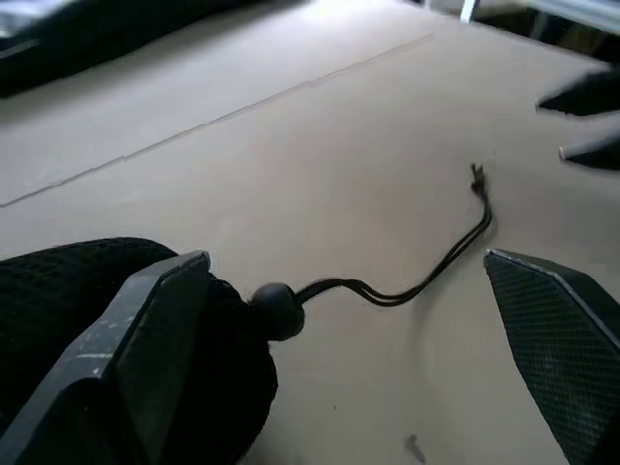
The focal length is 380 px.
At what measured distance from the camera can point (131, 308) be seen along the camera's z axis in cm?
6.6

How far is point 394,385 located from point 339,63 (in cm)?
32.0

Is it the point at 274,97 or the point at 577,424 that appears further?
the point at 274,97

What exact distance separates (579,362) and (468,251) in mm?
144

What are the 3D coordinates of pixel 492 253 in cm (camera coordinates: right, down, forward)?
(4.7, 0.5, 9.9)

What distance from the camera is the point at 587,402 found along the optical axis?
0.064 m

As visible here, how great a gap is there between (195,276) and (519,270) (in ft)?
0.247

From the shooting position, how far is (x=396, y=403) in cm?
14.1

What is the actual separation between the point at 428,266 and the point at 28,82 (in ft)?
0.925

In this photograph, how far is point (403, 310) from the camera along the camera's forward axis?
0.560ft

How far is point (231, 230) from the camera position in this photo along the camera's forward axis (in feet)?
0.630

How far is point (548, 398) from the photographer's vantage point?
0.074 metres

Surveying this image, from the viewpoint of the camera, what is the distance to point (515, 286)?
0.087 metres

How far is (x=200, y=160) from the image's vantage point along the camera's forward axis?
0.232m

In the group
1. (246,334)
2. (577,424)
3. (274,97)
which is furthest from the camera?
(274,97)

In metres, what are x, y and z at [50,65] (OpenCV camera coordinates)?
(-0.179, -0.116, 0.260)

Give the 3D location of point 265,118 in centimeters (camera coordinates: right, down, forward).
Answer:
(-3.3, -8.4, 27.9)

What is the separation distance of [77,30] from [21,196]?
0.155 metres

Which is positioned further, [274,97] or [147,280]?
[274,97]

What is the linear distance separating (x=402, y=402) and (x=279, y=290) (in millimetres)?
67

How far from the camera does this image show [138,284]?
0.073m

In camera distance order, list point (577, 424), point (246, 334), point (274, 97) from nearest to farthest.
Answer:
point (577, 424) → point (246, 334) → point (274, 97)

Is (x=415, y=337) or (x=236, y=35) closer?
(x=415, y=337)
